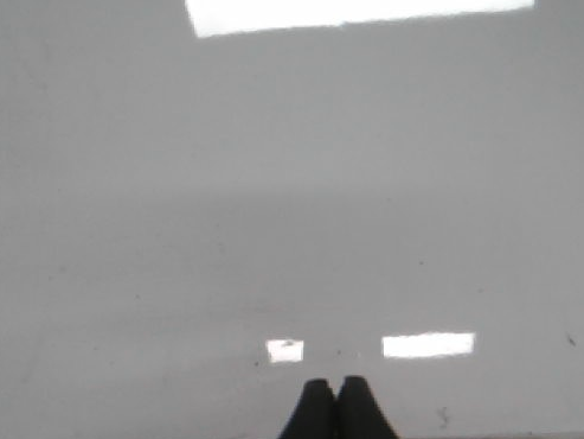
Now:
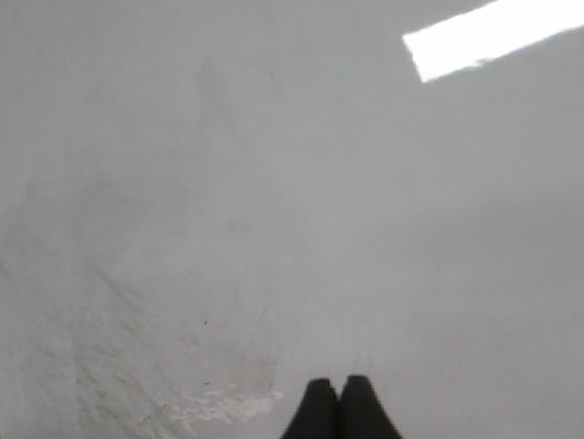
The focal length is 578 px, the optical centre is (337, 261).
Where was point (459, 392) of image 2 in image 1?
[77, 232]
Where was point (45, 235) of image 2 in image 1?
out of view
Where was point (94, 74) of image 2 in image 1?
out of view
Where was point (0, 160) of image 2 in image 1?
out of view
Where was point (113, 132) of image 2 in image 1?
out of view
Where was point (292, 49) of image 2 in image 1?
out of view
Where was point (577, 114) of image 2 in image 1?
out of view
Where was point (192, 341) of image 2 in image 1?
out of view
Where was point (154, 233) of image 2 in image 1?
out of view
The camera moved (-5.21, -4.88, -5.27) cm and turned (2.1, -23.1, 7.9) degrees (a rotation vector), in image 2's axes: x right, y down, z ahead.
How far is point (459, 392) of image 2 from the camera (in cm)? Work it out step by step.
In image 1: (77, 232)
Lens distortion: small
With the camera's turn undone = (77, 232) rotated by (-2.1, 23.1, -7.9) degrees = (325, 273)
Parallax in x = 325 − 459 = -134 px
Pixels from centre = 325 − 337 = -12 px
Depth = (focal length × move right − pixels from centre × move ahead) ÷ parallax = (578 × (-5.21) − (-12) × (-5.27)) ÷ (-134) = (-3011.38 − 63.24) ÷ (-134) = -3074.62 ÷ (-134) = 22.9 cm
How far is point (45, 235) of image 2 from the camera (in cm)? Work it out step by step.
In image 1: out of view, so can't triangulate
Depth ≈ 33.7 cm
